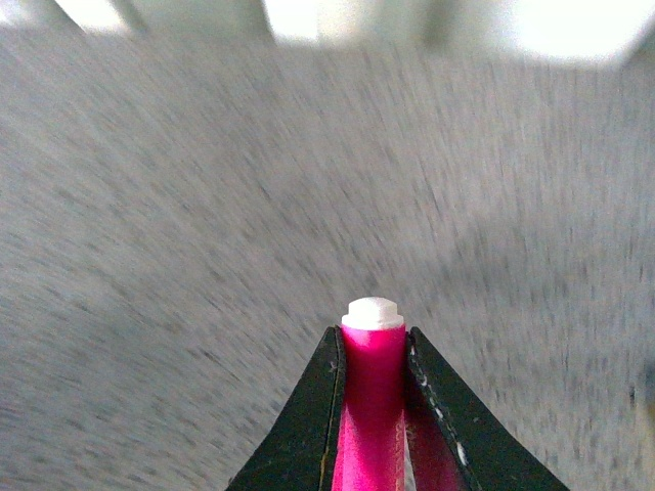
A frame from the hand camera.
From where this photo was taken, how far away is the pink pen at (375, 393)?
The pink pen at (375, 393) lies at roughly 8.6 centimeters from the camera.

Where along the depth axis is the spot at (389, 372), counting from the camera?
From the viewpoint of this photo, the spot at (389, 372) is 8.6 centimeters away.

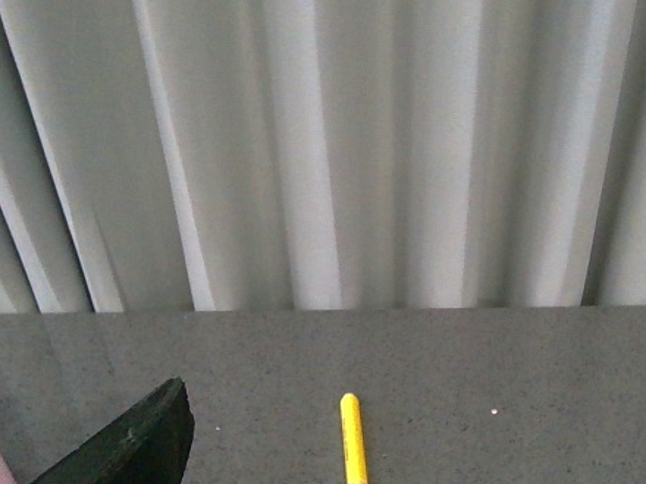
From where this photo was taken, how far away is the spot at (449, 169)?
The spot at (449, 169) lies at roughly 57.6 centimeters from the camera.

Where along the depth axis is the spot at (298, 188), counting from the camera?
From the viewpoint of this photo, the spot at (298, 188) is 61.9 centimeters away.

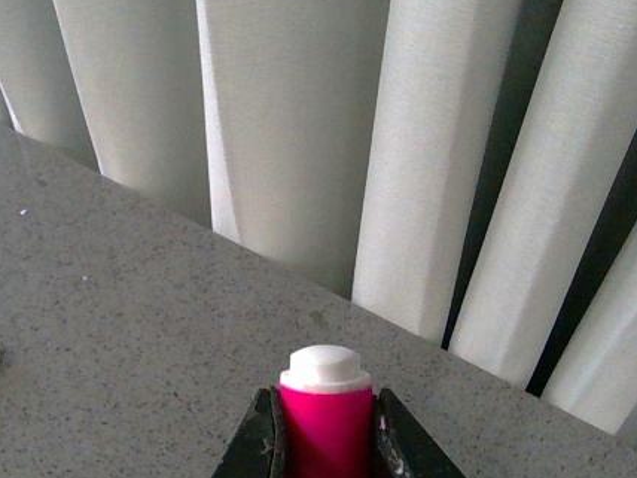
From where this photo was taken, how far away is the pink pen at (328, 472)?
The pink pen at (328, 472) lies at roughly 8.5 centimeters from the camera.

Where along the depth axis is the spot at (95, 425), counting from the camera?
From the viewpoint of this photo, the spot at (95, 425) is 31.5 centimeters away.

